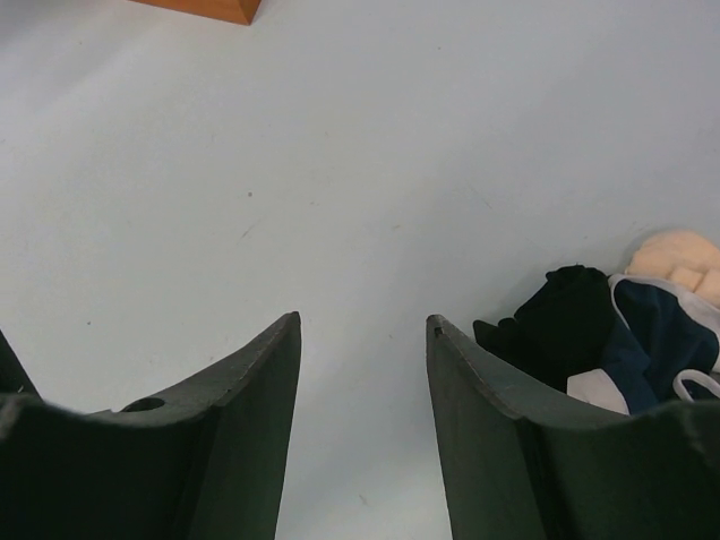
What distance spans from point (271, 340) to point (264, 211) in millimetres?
289

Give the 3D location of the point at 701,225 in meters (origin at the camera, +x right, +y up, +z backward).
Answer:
(0.268, 0.035, -0.340)

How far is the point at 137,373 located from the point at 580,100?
17.43 inches

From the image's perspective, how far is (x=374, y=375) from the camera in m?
0.35

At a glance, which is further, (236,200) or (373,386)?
(236,200)

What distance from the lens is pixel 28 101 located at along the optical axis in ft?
1.47

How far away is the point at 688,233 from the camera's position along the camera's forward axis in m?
0.32

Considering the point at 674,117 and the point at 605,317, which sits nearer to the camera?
the point at 605,317

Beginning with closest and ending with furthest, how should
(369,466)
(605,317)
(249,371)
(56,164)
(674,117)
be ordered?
(249,371) → (605,317) → (369,466) → (674,117) → (56,164)

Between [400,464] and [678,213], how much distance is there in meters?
0.29

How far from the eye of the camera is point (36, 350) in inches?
15.29

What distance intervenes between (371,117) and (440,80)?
70mm

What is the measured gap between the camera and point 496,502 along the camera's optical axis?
73 mm

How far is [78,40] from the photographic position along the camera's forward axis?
45.8 cm

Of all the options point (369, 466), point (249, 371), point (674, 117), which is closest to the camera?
point (249, 371)

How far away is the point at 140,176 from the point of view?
0.41 m

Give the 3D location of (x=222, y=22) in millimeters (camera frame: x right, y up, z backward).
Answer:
(-137, 247, -440)

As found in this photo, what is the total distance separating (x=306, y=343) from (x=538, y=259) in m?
0.20

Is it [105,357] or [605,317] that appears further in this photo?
[105,357]

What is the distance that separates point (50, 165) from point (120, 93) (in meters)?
0.10

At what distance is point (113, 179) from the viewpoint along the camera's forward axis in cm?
41.6

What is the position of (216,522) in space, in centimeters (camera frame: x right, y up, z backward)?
(-2.4, -4.3, -7.4)

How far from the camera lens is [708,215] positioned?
341mm
